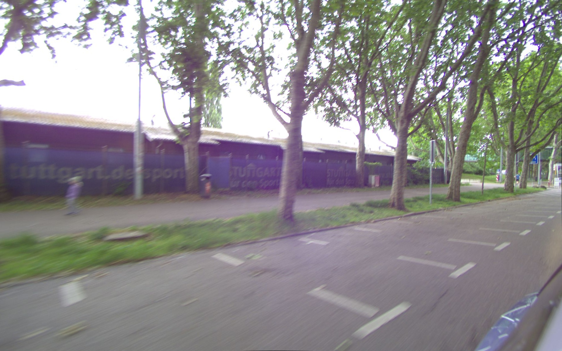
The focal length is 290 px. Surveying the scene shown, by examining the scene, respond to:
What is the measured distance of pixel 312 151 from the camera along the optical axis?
1038 inches

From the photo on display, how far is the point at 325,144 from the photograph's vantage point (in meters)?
32.2

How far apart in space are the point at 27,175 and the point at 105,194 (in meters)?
2.76

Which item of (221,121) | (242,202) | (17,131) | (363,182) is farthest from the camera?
(221,121)

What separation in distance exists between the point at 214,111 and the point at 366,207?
60.6m

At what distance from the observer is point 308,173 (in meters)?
21.4

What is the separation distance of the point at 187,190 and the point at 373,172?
60.0 feet

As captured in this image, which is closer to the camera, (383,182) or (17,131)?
(17,131)

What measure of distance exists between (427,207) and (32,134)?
806 inches

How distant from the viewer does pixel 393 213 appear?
1226 centimetres

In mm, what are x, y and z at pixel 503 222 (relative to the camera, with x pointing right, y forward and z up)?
(7389, 9498, -1592)

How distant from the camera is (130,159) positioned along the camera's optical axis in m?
13.5

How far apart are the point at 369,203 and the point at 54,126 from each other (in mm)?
16674

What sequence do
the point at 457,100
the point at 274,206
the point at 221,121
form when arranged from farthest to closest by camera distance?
1. the point at 221,121
2. the point at 457,100
3. the point at 274,206

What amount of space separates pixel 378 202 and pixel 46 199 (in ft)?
45.9

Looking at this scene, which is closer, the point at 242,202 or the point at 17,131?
the point at 242,202

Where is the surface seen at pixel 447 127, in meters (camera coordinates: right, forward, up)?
(21.87, 37.29, 5.55)

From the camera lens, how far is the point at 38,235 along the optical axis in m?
6.49

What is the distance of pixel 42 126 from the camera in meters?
15.4

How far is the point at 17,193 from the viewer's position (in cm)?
1107

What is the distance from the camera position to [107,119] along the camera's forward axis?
64.5ft

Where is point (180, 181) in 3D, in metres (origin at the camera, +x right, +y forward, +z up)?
(-5.06, 15.18, -0.48)

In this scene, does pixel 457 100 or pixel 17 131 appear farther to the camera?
pixel 457 100
